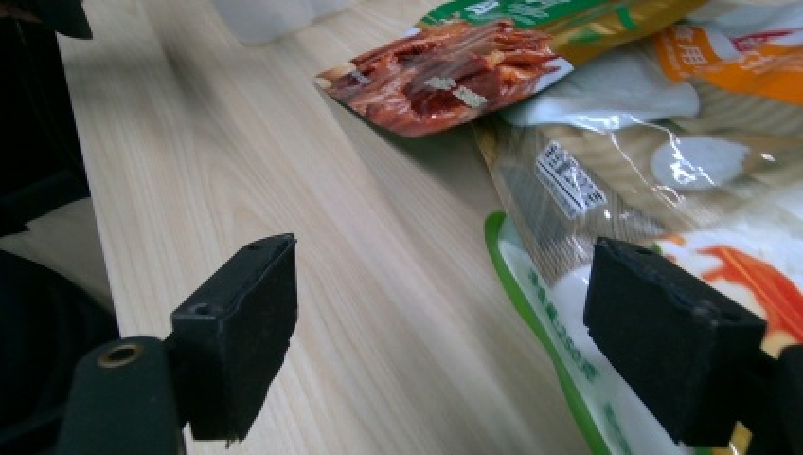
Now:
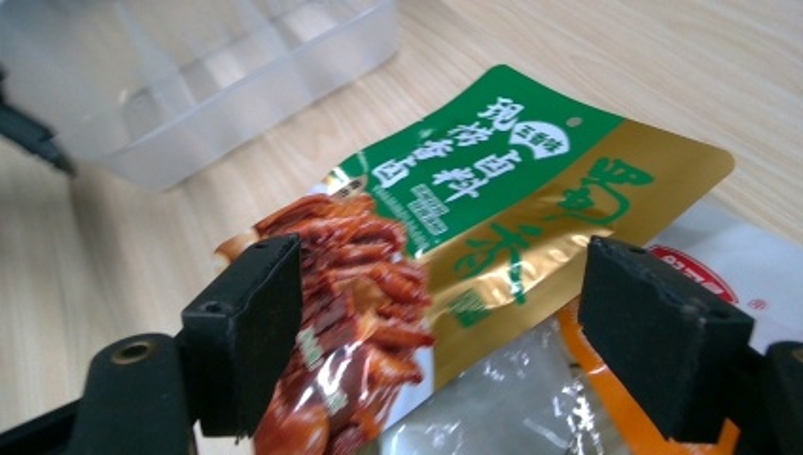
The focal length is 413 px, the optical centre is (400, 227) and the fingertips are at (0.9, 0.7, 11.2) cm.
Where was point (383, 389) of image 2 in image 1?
[521, 84]
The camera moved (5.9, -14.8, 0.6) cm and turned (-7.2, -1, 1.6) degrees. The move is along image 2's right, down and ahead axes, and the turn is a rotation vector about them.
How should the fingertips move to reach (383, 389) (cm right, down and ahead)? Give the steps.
Match in image 1: (521, 84)
Lens distortion: small
With the camera's turn undone = (521, 84) rotated by (7.2, 1, -1.6) degrees = (531, 18)
Parallax in y = 18 - 389 = -371 px
Pixels from centre = 18 - 227 = -209 px
Depth = (focal length * move down - pixels from centre * move ahead) / parallax = (413 * (-14.8) - (-209) * 0.6) / (-371) = (-6112.4 - (-125.4)) / (-371) = -5987 / (-371) = 16.1 cm
Right of the camera = (x - centre x) * depth / focal length = (383 - 400) * 16.1 / 413 = -0.7 cm
Down from the camera = (y - centre y) * depth / focal length = (389 - 227) * 16.1 / 413 = 6.3 cm
From the fingertips = (right, down, depth) - fingertips = (-0.7, 6.3, 16.1) - (0.9, 0.7, 11.2) = (-1.6, 5.6, 4.9) cm
Between the fingers? no
